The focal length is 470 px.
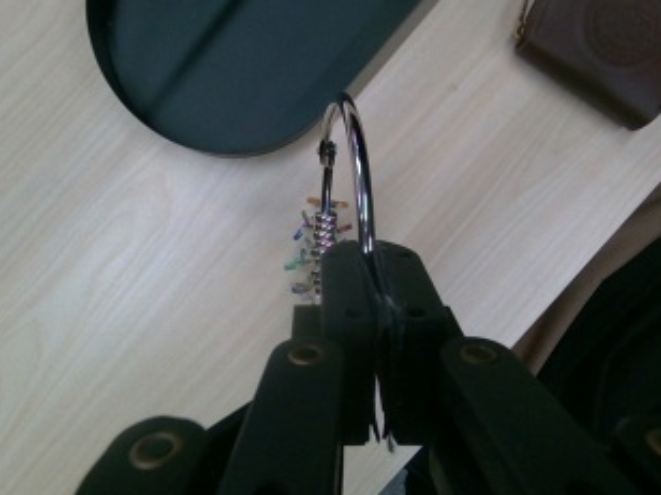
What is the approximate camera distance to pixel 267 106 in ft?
0.968

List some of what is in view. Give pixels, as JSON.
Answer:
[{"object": "key ring", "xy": [346, 172]}]

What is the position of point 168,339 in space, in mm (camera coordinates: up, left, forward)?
(-61, 106, 303)

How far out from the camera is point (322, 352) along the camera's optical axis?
0.236 ft

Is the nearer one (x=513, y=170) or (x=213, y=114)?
(x=213, y=114)

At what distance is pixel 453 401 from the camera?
6.7 centimetres

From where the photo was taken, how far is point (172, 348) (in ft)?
0.997

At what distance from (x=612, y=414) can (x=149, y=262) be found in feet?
1.173

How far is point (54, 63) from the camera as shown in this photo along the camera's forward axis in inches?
11.06

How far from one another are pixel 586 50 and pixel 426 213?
0.136 m

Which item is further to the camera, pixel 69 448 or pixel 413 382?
pixel 69 448

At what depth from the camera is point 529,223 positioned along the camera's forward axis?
317 millimetres

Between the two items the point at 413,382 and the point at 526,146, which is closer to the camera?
the point at 413,382

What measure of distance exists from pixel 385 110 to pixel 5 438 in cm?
32.9

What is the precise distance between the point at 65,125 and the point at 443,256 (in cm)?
25.5

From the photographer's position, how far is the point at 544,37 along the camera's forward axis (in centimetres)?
28.2

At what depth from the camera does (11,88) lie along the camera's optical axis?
0.280 metres

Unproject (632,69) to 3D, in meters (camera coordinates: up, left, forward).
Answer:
(0.108, -0.183, 0.285)
